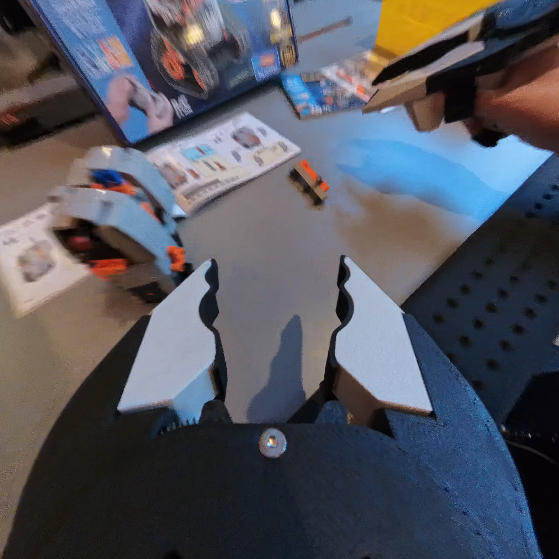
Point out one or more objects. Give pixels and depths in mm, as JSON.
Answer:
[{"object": "yellow bin", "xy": [423, 24], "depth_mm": 405}, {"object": "grey-and-orange brick model", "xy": [121, 224], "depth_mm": 129}, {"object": "black perforated panel", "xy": [499, 302], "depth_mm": 203}]

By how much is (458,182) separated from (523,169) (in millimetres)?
96

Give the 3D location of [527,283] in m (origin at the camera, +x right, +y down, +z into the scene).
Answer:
(0.224, 0.003, 0.212)

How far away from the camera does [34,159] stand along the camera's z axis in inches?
12.63

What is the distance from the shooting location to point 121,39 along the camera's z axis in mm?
261

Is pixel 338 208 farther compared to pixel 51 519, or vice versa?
pixel 338 208

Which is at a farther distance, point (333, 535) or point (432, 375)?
point (432, 375)

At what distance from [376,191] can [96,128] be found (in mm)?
420

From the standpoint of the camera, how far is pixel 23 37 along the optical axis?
2.155 metres

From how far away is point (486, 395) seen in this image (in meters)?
0.171

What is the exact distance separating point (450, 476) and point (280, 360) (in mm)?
161

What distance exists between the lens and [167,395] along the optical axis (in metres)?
0.063

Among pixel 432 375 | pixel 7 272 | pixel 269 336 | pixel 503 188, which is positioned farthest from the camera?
pixel 503 188

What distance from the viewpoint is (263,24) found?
34.2cm

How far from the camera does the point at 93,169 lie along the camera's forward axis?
137mm

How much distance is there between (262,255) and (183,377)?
0.629 ft

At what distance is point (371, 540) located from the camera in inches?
1.51

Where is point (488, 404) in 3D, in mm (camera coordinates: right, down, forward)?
(150, 90, 169)
